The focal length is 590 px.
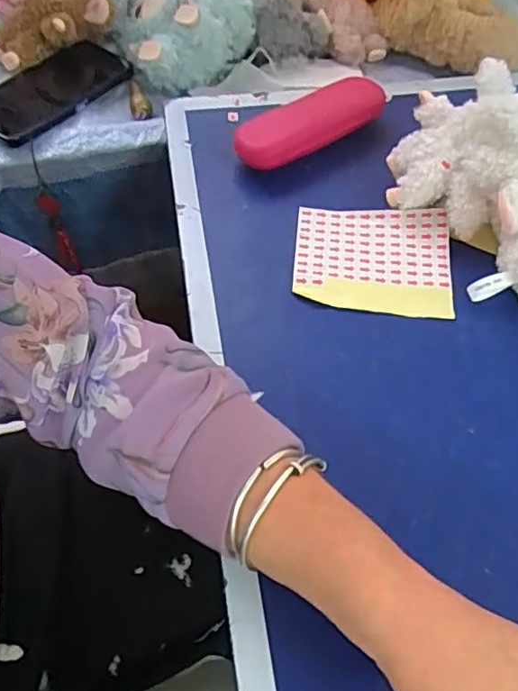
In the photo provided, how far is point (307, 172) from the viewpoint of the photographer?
502 mm

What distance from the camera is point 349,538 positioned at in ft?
0.878

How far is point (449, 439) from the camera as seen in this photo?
1.253 ft

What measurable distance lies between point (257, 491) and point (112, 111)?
0.441 metres

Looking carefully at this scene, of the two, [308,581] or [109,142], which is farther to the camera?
[109,142]

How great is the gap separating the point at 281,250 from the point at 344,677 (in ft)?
0.960

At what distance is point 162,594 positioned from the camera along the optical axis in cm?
41.0

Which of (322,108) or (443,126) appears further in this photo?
(322,108)

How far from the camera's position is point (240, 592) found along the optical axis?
1.071 ft

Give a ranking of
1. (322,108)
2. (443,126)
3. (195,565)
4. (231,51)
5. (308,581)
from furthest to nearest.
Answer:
(231,51)
(322,108)
(443,126)
(195,565)
(308,581)

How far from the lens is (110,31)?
0.606 meters

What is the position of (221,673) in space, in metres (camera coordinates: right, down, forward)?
(-0.048, 0.421, 0.767)

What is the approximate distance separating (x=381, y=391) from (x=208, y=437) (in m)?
0.130

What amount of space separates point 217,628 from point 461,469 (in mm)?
198

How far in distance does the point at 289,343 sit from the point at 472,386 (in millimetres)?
130

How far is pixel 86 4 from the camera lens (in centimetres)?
58.5

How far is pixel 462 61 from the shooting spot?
594mm

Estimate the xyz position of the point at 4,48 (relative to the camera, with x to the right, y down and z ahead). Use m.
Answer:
(-0.250, -0.293, 0.584)

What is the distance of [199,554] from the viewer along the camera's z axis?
0.392 meters

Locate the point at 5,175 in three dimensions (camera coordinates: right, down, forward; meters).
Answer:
(-0.236, -0.159, 0.553)

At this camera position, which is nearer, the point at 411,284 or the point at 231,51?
the point at 411,284

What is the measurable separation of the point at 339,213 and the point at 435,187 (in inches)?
3.07

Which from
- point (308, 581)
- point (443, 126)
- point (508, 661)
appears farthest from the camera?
point (443, 126)
